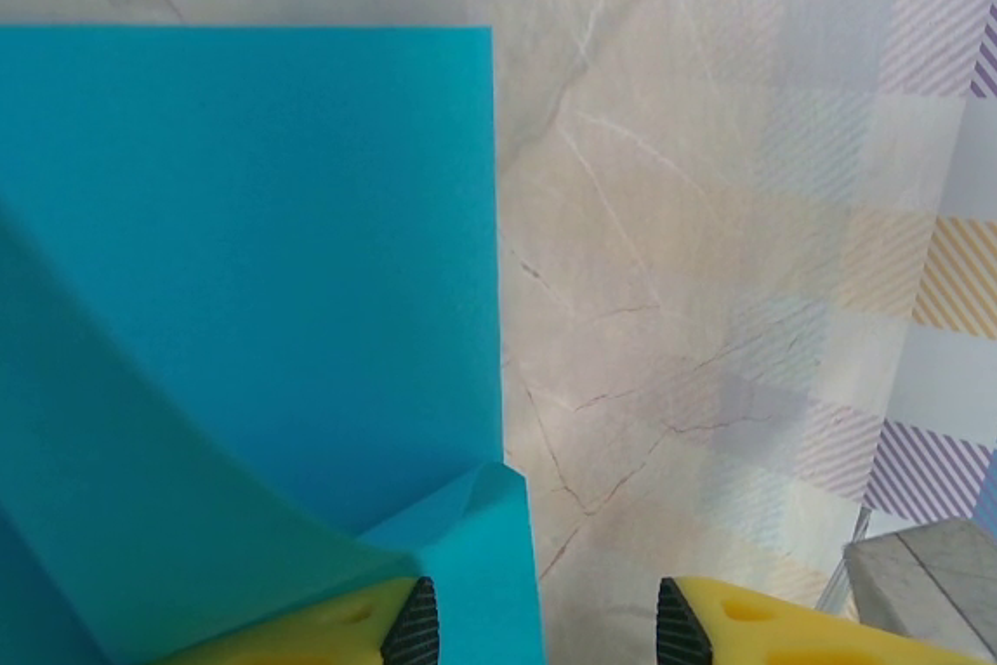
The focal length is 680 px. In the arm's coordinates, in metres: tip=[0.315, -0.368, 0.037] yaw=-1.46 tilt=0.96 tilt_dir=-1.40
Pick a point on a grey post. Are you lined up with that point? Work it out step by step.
Grey post: pixel (983, 594)
Where the gripper would land if lowered straight down: (472, 574)
Gap right in the picture ≈ 0.050 m
Gap up in the picture ≈ -0.010 m
Picture right, in the arm's axes = (cos(yaw), sin(yaw)) = (cos(-1.46), sin(-1.46)) = (0.111, -0.994)
Picture up, in the arm's axes = (-sin(yaw), cos(yaw)) = (0.994, 0.111)
Move = gap right × picture right + gap up × picture up = 0.050 × (0.111, -0.994) + (-0.010) × (0.994, 0.111) = (-0.004, -0.051) m
Target = tip + move = (0.315, -0.368) + (-0.004, -0.051) = (0.311, -0.419) m
Distance to move = √((-0.004)² + (-0.051)²) = 0.051 m
Lined up (within 0.02 m)? 0.051 ≥ 0.02, so no
